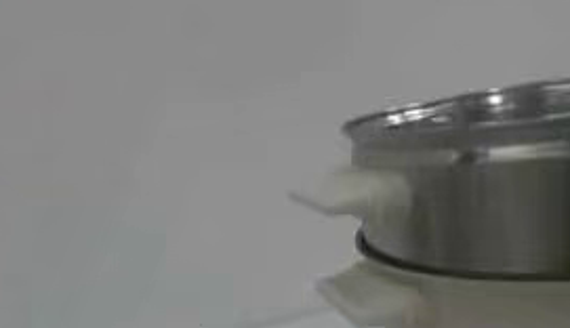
As far as I can tell, point (465, 68) is 768 mm from the camera.
Point (375, 183) is at a depth of 351 mm.
Point (531, 93) sits 521 mm from the camera.
The distance between the lens and point (150, 318) is 735 mm.
Measured point to point, point (22, 133) and point (245, 51) are 235 mm apart.
Weighing point (22, 133) against point (550, 91) for camera distance, the nearer is point (550, 91).
Measured in 3D, the distance from point (150, 318) to point (465, 68) is 439 mm.
